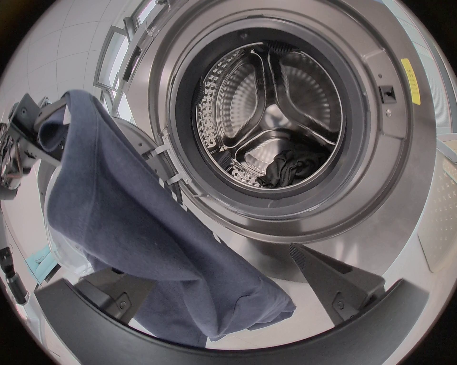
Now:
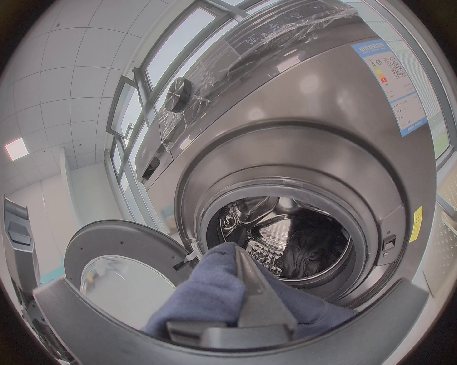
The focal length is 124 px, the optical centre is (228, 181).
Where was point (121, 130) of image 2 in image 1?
[109, 82]
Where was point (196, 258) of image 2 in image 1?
[165, 152]
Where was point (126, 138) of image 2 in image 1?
[114, 89]
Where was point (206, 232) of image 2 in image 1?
[174, 107]
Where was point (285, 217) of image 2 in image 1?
[272, 136]
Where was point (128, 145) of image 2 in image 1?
[116, 96]
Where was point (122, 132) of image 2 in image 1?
[110, 83]
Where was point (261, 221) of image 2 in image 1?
[246, 143]
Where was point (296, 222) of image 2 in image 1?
[283, 142]
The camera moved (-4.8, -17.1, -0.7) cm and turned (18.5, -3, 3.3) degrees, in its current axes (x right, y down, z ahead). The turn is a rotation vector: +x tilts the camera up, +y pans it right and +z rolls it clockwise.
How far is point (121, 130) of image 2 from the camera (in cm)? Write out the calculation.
Match in image 1: (109, 82)
Lens distortion: too large to triangulate
Estimated depth ≈ 209.9 cm
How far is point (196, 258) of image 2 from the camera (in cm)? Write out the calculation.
Match in image 1: (165, 152)
Lens distortion: too large to triangulate
Estimated depth ≈ 29.4 cm
